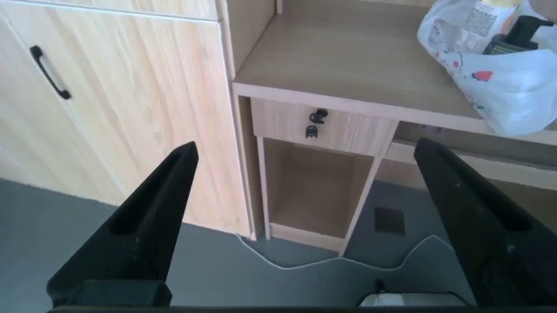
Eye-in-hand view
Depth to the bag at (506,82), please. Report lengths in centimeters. 40.5
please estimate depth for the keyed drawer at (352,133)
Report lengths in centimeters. 56.0
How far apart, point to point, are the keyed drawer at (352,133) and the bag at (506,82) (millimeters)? 246
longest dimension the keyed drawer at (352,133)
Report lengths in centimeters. 27.8
